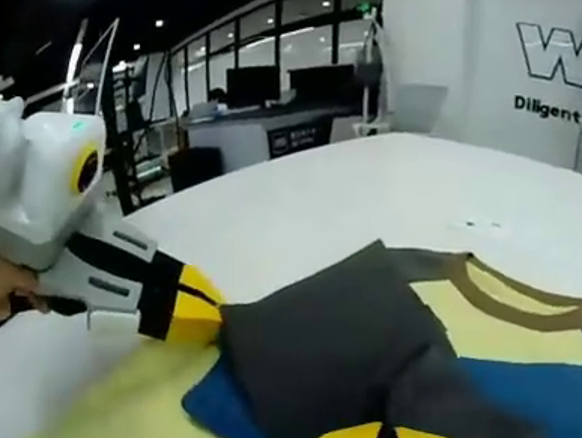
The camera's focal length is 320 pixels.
### Need to know if pixel x=421, y=107 is further from the camera than pixel x=280, y=29. Return a boolean.
False

### How far is pixel x=483, y=53 from me, looking through this camera?
1.91 m.

### depth from camera for pixel x=501, y=160
0.66 m.

### Give me the range from the camera to pixel x=339, y=215.
0.38 m.

### What depth does the camera see pixel x=170, y=63 at?
5.62 m.

### For this image, determine the depth of pixel x=170, y=130.
4.83 m.

### Checking: how far is pixel x=339, y=215 from pixel x=170, y=130?
5.13 m.

